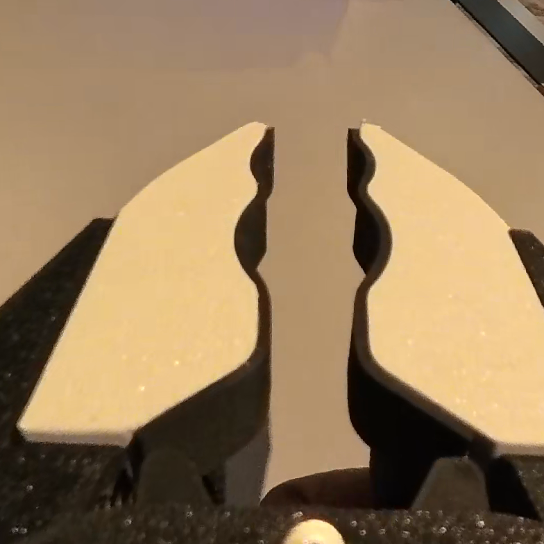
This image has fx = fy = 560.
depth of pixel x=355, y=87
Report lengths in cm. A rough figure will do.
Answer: Roughly 37 centimeters from the viewpoint.
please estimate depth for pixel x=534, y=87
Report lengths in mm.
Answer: The depth is 506 millimeters.
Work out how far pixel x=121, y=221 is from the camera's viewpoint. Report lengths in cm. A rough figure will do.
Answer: Approximately 9 centimeters.
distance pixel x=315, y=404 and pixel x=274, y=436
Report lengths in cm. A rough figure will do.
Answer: Estimated: 2 centimeters.
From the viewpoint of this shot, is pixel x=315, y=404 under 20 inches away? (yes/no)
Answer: Yes
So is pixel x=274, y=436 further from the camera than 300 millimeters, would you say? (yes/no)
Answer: No
